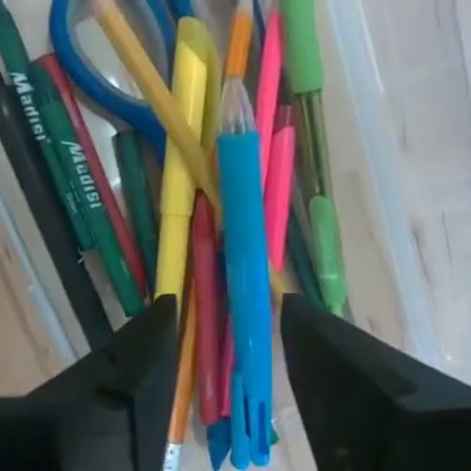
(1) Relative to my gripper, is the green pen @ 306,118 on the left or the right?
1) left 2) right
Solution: 2
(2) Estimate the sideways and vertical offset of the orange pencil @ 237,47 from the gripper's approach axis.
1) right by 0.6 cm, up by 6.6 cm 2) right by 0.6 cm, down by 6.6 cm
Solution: 1
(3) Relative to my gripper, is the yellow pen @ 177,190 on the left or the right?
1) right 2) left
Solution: 2
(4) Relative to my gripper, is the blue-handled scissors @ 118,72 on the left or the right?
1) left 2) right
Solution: 1
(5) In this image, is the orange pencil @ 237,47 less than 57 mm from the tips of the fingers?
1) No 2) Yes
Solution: 1
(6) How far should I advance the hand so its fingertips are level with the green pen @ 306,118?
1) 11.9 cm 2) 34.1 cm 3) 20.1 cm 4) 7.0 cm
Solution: 4
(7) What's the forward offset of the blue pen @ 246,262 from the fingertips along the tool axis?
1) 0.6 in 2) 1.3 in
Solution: 2
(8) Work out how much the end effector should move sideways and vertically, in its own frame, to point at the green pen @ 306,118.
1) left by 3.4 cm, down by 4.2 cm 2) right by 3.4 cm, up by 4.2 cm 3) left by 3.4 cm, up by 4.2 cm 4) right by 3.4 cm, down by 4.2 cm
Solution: 2
